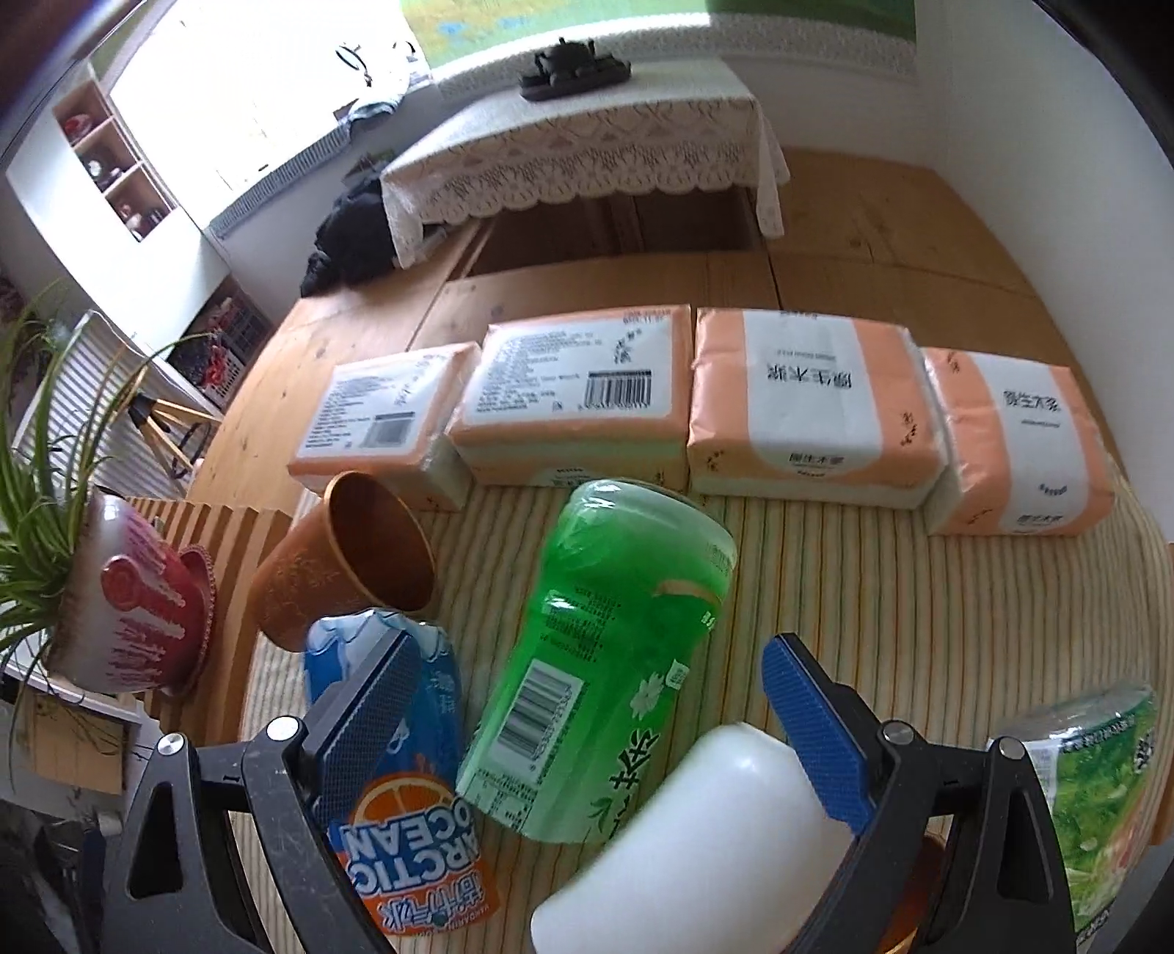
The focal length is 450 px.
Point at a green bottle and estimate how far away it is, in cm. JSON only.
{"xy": [633, 581], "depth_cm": 13.4}
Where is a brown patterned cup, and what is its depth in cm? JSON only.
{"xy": [360, 551], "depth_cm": 20.9}
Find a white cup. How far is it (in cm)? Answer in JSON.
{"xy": [735, 849], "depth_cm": 8.7}
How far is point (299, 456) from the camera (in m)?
0.23
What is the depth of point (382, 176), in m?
0.65
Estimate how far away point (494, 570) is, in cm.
21.6
